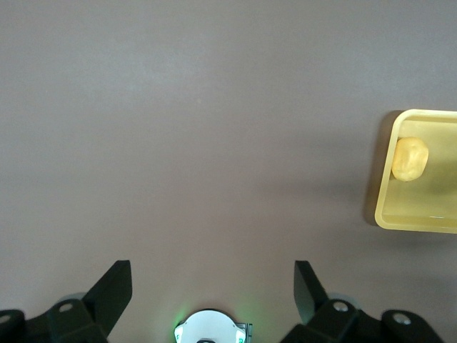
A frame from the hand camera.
(1) real length of the lumpy yellow potato?
Solution: 0.088 m
